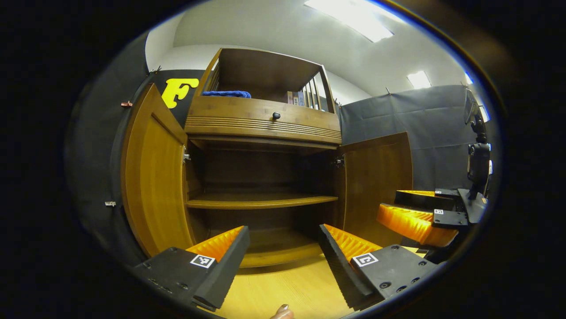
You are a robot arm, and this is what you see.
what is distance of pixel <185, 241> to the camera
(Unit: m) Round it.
~0.24 meters

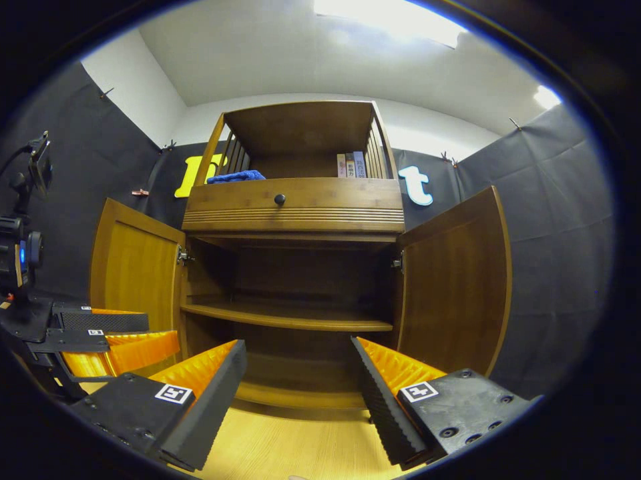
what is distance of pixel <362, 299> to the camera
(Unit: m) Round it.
~0.71 meters

